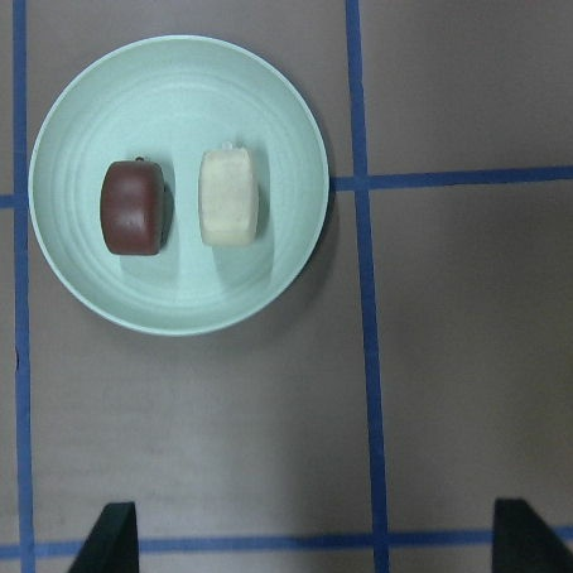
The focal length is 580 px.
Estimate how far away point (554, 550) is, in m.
0.119
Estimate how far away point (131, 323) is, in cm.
38.5
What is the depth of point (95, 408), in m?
0.406
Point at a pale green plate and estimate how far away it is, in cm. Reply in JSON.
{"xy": [163, 100], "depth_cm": 41.3}
